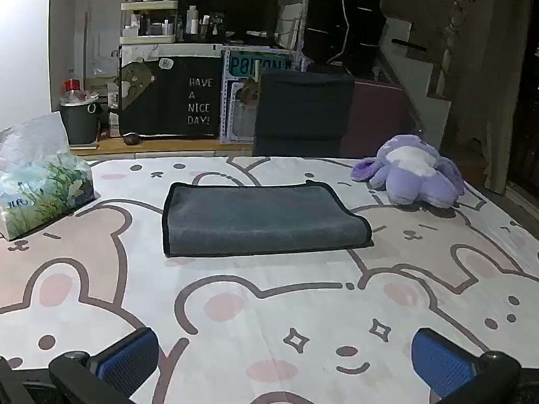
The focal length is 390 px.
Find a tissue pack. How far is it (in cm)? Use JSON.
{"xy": [38, 188], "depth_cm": 47.6}
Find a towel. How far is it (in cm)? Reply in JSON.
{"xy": [257, 218], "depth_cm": 57.1}
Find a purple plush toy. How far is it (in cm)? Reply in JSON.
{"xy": [415, 178], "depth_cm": 67.6}
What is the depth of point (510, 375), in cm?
8.1
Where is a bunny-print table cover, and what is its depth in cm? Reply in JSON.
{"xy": [286, 308], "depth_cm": 43.9}
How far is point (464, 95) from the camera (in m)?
2.809
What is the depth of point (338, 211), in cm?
62.5
